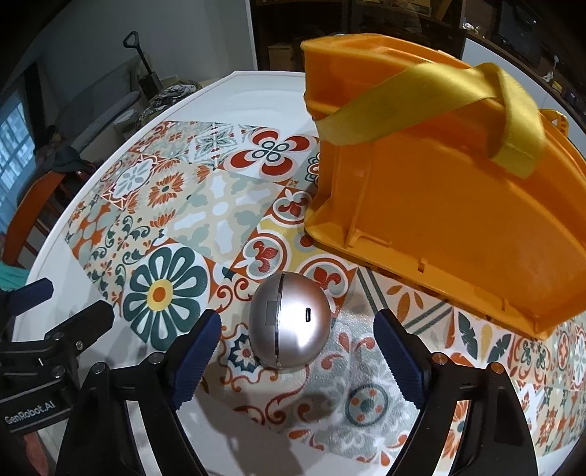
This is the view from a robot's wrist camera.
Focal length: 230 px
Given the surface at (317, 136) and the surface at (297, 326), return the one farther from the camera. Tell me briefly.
The surface at (317, 136).
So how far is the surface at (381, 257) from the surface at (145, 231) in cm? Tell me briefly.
~23.2 cm
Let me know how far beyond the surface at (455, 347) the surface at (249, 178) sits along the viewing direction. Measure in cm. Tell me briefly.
by 9.5 cm
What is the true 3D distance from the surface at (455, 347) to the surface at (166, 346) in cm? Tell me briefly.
Close to 23.2 cm.
